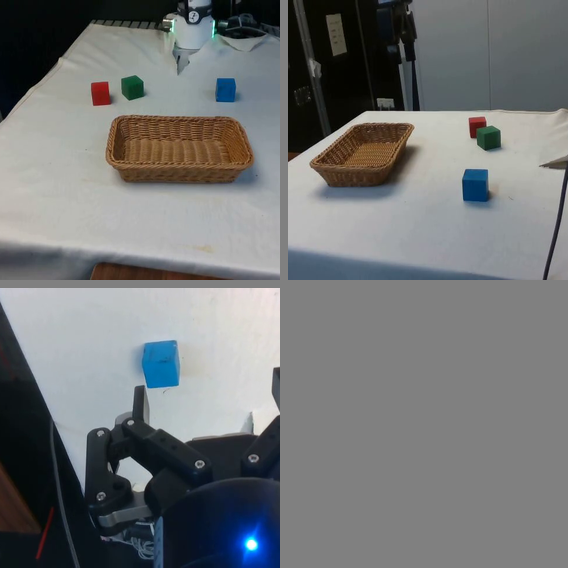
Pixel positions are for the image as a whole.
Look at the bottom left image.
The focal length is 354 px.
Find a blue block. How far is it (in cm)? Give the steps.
Position in the image: (161, 363)
Edges: (158, 341), (163, 387)
Size in the image = sqrt((163 - 158)^2 + (387 - 341)^2) = 46 px
Real size: about 6.8 cm
Distance = focal length * real size / size in the image = 354 * 6.8 / 46 = 52.3 cm
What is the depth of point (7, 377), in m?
1.585
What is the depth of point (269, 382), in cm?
57.1
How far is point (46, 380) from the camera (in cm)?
61.6
